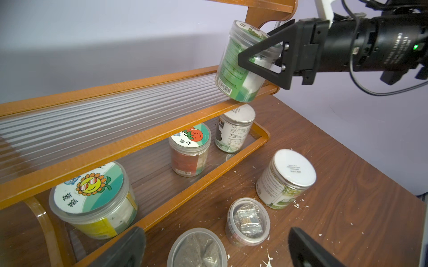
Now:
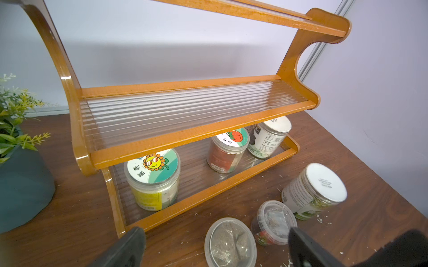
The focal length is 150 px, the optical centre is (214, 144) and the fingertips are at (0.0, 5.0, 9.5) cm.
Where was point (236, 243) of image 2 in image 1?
[203, 257]
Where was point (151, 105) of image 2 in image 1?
[78, 116]
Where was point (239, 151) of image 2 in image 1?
[201, 151]
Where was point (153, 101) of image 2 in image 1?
[82, 111]
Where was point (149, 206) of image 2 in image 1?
[99, 235]
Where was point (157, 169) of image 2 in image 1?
[95, 192]
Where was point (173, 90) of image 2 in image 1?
[109, 95]
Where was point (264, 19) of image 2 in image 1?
out of view
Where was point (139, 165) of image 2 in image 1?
[71, 192]
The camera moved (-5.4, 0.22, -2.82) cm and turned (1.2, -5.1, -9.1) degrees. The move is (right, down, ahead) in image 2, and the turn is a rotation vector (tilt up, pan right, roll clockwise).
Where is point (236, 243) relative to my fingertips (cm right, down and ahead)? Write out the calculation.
Match in image 1: (203, 257)
Lens distortion: small
Without the rotation = (203, 257) rotated by (-1.2, 5.1, 9.1) degrees = (198, 259)
Shift in x = 198 − 236 = -38 px
Pixels from centre = 198 − 214 = -16 px
Depth = (focal length × move right − pixels from centre × move ahead) ÷ shift = (150 × (-5.4) − (-16) × (-2.82)) ÷ (-38) = (-810 − 45.12) ÷ (-38) = -855.12 ÷ (-38) = 22.5 cm
Right of the camera ≈ 3.3 cm
Down from the camera ≈ 13.8 cm
From the fingertips = (right, down, depth) − fingertips = (3.3, 13.8, 22.5) − (0.0, 5.0, 9.5) = (3.3, 8.8, 13.0) cm
Would the fingertips close on that exact spot? no
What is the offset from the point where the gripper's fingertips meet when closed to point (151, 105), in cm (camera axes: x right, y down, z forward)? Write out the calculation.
Match in image 1: (78, 116)
Lens distortion: small
Without the rotation = (78, 116) rotated by (-1.2, 5.1, 9.1) degrees = (106, 103)
Shift in x = 106 − 151 = -45 px
Pixels from centre = 106 − 214 = -108 px
Depth = (focal length × move right − pixels from centre × move ahead) ÷ shift = (150 × (-5.4) − (-108) × (-2.82)) ÷ (-45) = (-810 − 304.56) ÷ (-45) = -1114.56 ÷ (-45) = 24.8 cm
Right of the camera ≈ -10.5 cm
Down from the camera ≈ -6.1 cm
From the fingertips = (right, down, depth) − fingertips = (-10.5, -6.1, 24.8) − (0.0, 5.0, 9.5) = (-10.5, -11.1, 15.3) cm
Would the fingertips close on that exact spot? no
